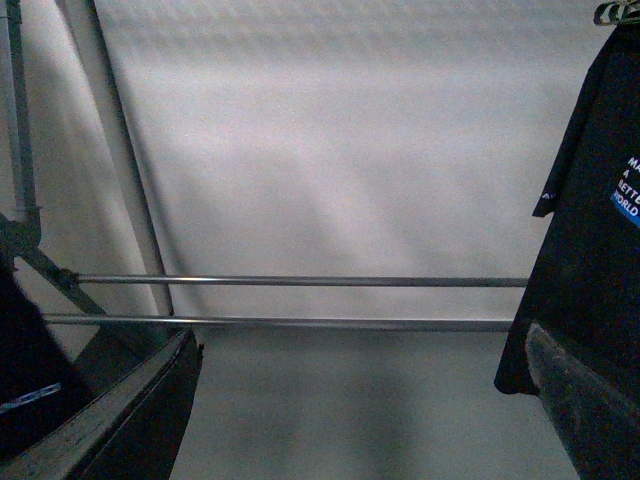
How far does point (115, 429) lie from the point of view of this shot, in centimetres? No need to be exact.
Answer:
7 cm
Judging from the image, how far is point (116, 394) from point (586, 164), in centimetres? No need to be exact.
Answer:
75 cm
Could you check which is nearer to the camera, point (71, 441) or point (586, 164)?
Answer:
Point (71, 441)
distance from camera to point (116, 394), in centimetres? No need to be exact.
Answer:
8 cm
